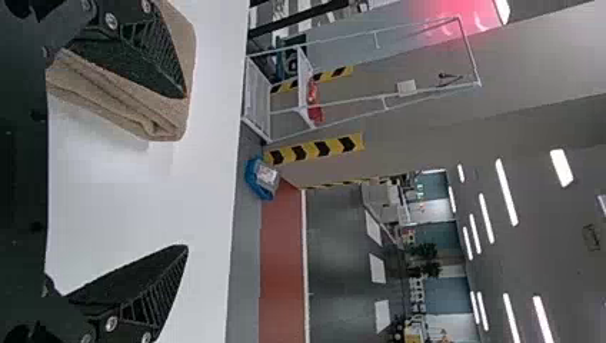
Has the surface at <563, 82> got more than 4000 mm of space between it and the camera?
no
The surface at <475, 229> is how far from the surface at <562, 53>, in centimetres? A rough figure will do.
They're about 875 cm apart.
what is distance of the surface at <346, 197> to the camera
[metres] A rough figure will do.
The depth is 5.38 m.
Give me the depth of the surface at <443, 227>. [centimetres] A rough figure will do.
1349 cm or so.
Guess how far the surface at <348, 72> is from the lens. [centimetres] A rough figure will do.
It's about 249 cm away.
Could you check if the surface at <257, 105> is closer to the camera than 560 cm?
yes
